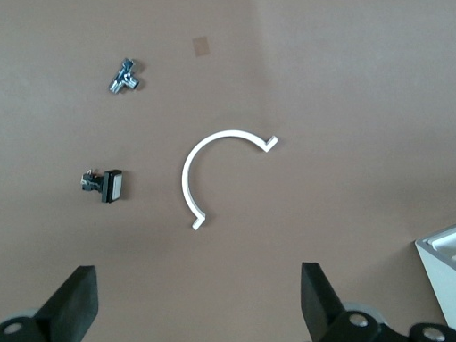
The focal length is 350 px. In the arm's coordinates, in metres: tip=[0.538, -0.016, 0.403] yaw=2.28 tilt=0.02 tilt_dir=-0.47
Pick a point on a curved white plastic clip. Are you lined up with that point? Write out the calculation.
Curved white plastic clip: pixel (266, 145)
Where the gripper would land: (221, 154)
Error right in the picture ≈ 0.071 m
Error up in the picture ≈ 0.015 m
Picture right, in the arm's axes = (cos(yaw), sin(yaw)) = (cos(2.28), sin(2.28)) = (-0.651, 0.759)
Picture up, in the arm's axes = (-sin(yaw), cos(yaw)) = (-0.759, -0.651)
Move = error right × picture right + error up × picture up = 0.071 × (-0.651, 0.759) + 0.015 × (-0.759, -0.651) = (-0.058, 0.044) m
Goal = tip + move = (0.538, -0.016) + (-0.058, 0.044) = (0.480, 0.028) m
Distance to move = √((-0.058)² + 0.044²) = 0.073 m
Lined up (within 0.02 m)? 0.073 ≥ 0.02, so no
